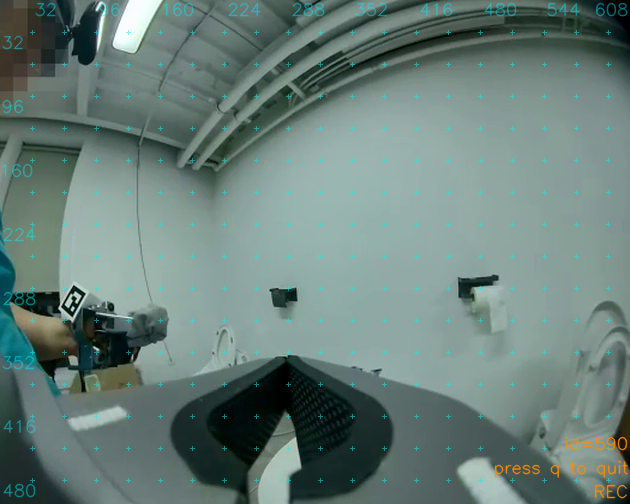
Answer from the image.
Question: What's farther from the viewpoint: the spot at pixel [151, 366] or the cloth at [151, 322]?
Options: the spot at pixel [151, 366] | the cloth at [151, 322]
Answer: the spot at pixel [151, 366]

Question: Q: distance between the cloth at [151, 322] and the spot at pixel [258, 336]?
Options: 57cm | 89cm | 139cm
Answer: 139cm

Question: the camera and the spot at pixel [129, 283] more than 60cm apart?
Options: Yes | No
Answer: Yes

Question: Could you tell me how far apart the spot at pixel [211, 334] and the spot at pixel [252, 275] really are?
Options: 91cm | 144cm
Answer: 91cm

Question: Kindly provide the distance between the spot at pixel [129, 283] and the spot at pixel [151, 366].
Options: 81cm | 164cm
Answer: 81cm

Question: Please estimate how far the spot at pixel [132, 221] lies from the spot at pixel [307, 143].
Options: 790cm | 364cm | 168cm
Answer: 168cm

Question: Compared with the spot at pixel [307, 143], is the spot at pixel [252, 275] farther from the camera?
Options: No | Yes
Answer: Yes

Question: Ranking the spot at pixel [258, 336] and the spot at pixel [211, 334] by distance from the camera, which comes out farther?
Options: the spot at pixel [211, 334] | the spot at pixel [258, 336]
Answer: the spot at pixel [211, 334]

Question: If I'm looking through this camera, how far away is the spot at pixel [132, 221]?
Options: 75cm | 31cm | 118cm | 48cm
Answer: 118cm

